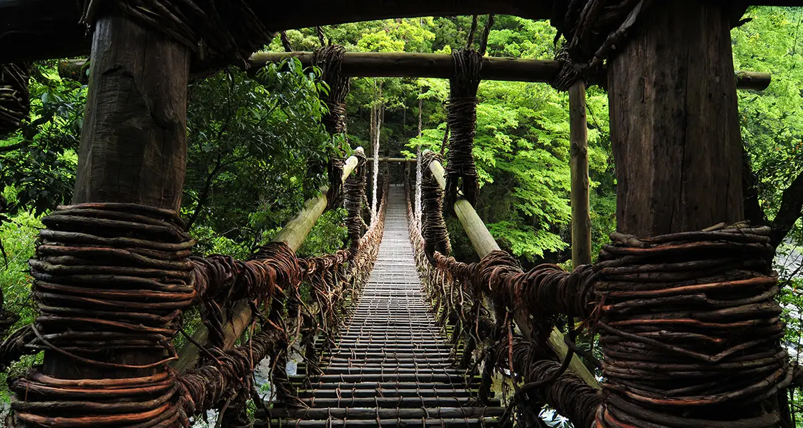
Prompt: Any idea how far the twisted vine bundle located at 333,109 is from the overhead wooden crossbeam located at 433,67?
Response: ~2.5 ft

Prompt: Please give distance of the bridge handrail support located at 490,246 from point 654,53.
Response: ~6.0 ft

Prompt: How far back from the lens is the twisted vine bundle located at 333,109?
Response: ~11.2 ft

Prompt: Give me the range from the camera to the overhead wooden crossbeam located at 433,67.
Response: ~10.9 ft

